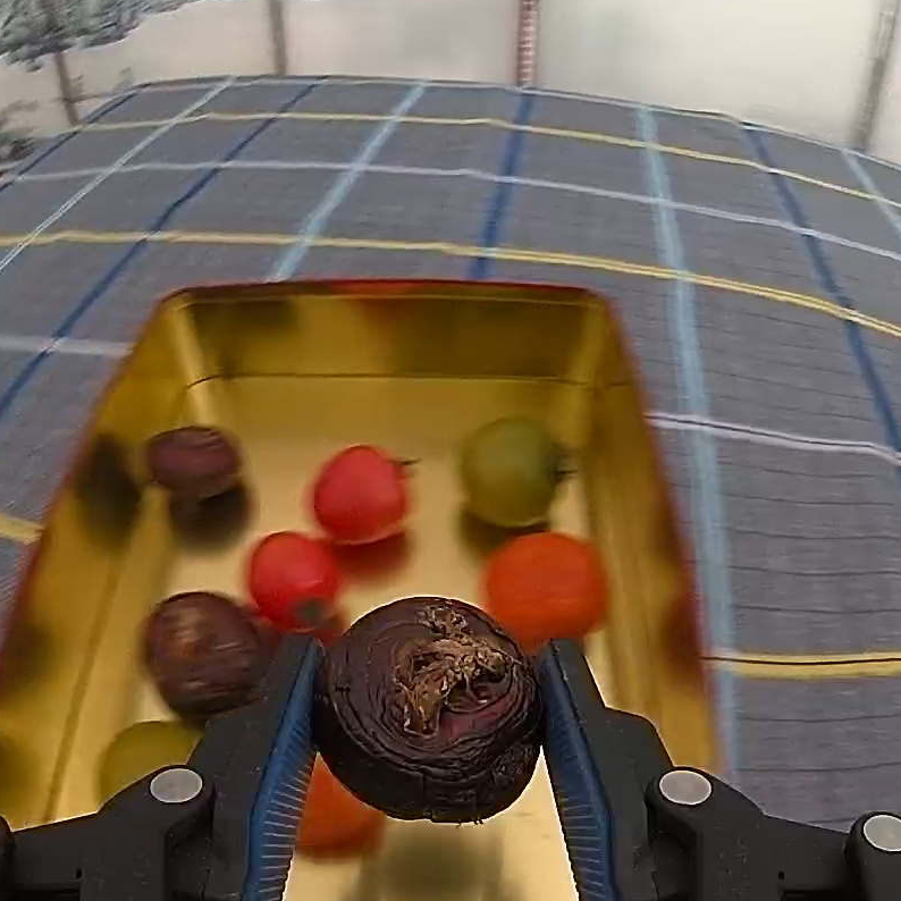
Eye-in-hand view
Prompt: Not the length, the width: how wide is the dark purple fruit at x=193, y=463 (cm)? Roughly is fine.
Response: Approx. 3 centimeters.

Prompt: Identify the one closer to the camera: the dark purple fruit at x=193, y=463 or the dark brown fruit at x=426, y=720.
Response: The dark brown fruit.

Prompt: How much distance lies between the orange at x=546, y=581 and the dark brown fruit at x=426, y=720, point to point (cm)? Roughly is fine.
Response: Approx. 10 centimeters.

Prompt: Depth estimate for the orange at x=546, y=581, please. Use cm. Roughly is fine.
Response: Approx. 19 centimeters.

